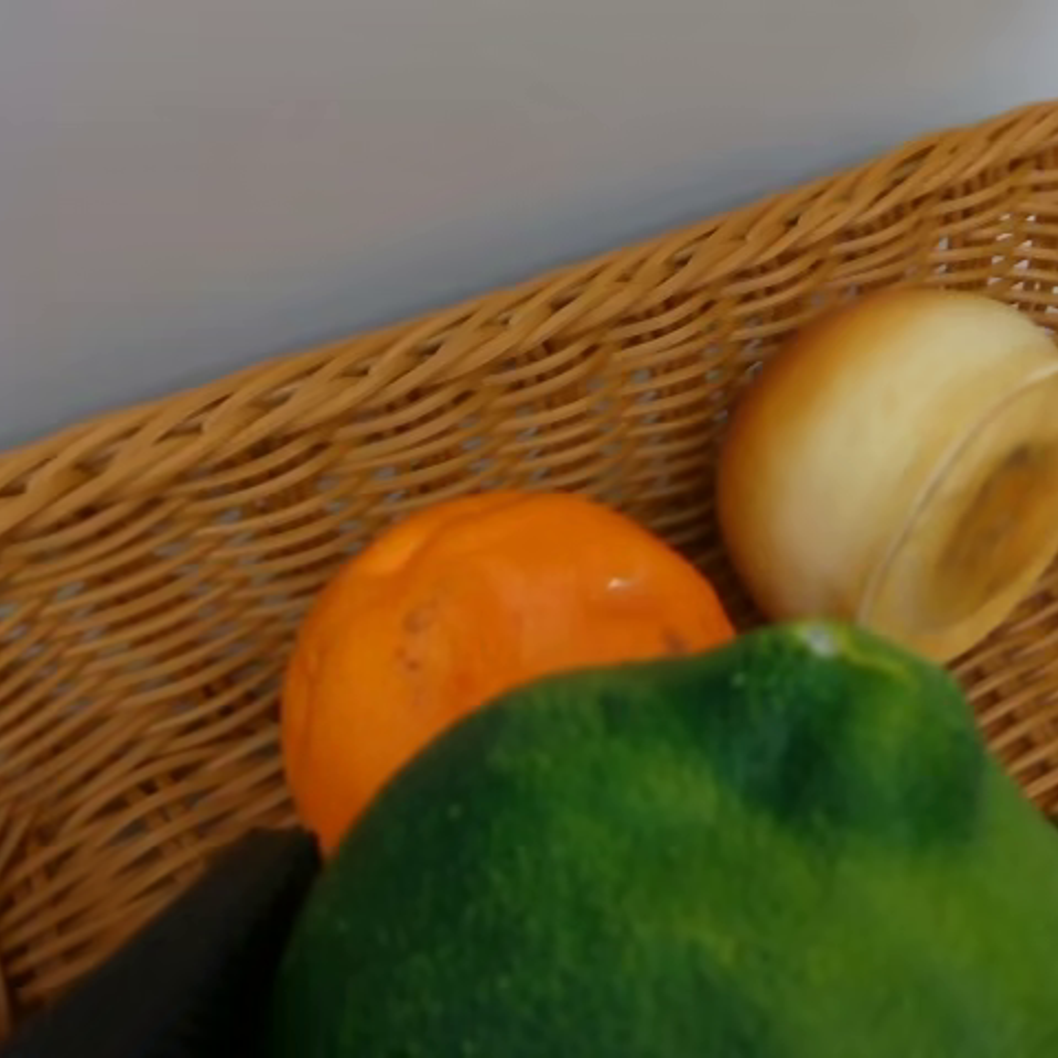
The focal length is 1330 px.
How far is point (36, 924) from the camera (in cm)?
21.2
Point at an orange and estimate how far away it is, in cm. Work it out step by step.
Pixel: (479, 629)
Opposite edges: (283, 728), (651, 534)
Span in pixels = √((651 - 283)² + (728 - 534)²) = 416 px
True span ≈ 6.2 cm
Depth = focal length × true span / span in pixels = 1330 × 6.2 / 416 = 19.8 cm
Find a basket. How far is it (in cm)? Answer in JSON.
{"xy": [117, 554], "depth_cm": 20.3}
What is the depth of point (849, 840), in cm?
8.1
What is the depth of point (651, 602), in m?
0.20
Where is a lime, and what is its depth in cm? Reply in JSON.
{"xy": [710, 884], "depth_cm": 7.8}
